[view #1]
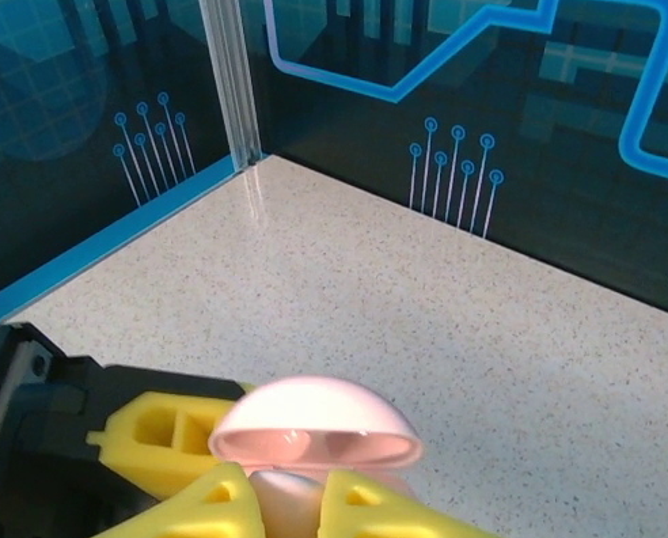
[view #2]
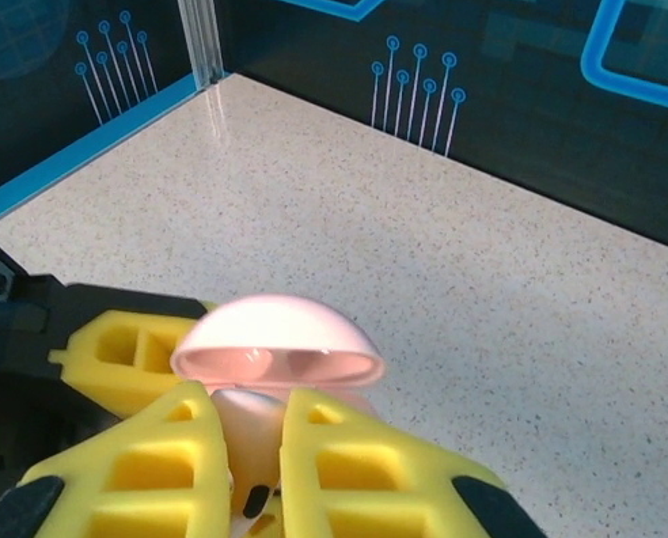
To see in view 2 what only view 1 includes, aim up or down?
up
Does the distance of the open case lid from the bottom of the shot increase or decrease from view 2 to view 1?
decrease
